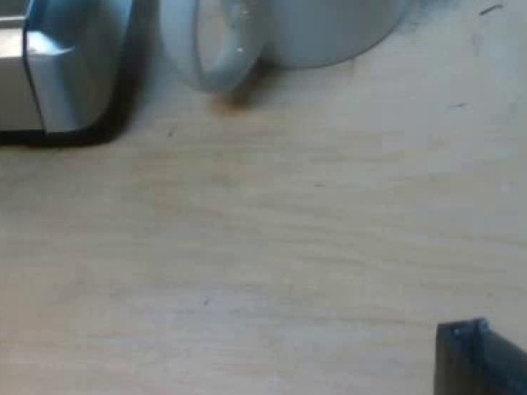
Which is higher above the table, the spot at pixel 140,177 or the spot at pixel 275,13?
The one that's higher is the spot at pixel 275,13.
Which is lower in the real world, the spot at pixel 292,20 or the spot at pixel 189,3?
Of the spot at pixel 292,20 and the spot at pixel 189,3, the spot at pixel 292,20 is lower.
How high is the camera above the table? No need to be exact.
The lens's height over the table is 28cm.
